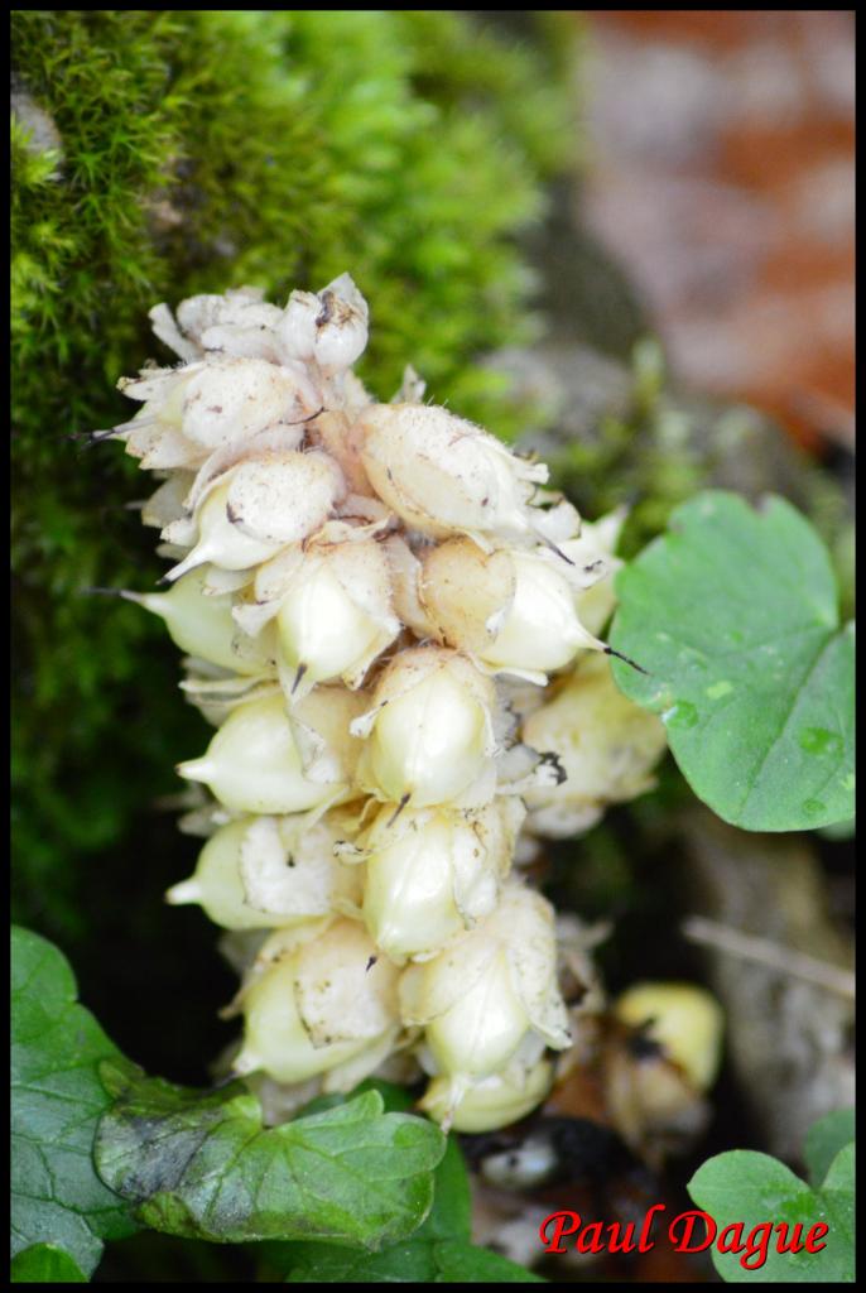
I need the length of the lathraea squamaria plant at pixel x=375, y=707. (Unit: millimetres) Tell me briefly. The estimate for the length of the lathraea squamaria plant at pixel x=375, y=707 is 66mm.
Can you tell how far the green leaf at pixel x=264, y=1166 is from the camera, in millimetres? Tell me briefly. Looking through the camera, the green leaf at pixel x=264, y=1166 is about 139mm away.
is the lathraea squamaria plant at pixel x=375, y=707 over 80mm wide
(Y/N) N
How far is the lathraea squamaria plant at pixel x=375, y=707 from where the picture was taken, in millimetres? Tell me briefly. The lathraea squamaria plant at pixel x=375, y=707 lies at roughly 136mm from the camera.
